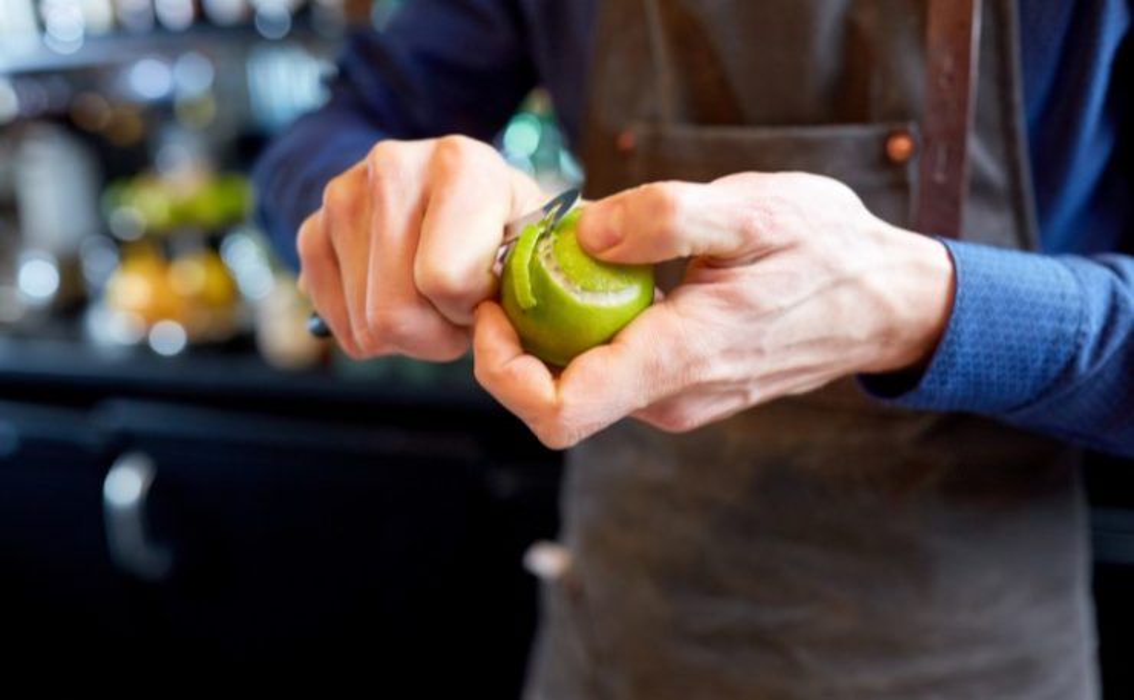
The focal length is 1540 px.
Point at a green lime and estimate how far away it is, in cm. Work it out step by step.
Position in the image: (569, 293)
Opposite edges: (501, 276), (641, 311)
Size in pixels = sqrt((641 - 501)^2 + (311 - 276)^2) = 144 px
Actual size ≈ 5.4 cm
Depth = focal length * actual size / size in pixels = 1540 * 5.4 / 144 = 57.8 cm
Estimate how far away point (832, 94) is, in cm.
72.1
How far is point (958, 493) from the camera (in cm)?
74.2
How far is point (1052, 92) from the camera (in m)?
0.695
